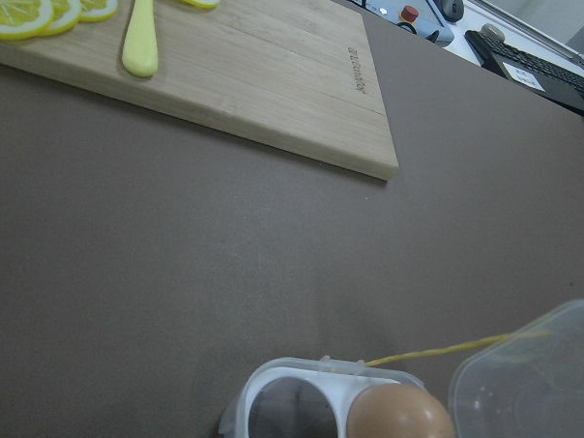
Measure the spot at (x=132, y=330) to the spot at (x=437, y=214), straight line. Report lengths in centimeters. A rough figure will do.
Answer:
26 centimeters
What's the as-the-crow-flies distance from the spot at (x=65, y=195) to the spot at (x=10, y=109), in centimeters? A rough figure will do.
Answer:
7 centimeters
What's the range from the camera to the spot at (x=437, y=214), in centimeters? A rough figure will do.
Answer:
37 centimeters
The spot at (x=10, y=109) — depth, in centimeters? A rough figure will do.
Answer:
25 centimeters
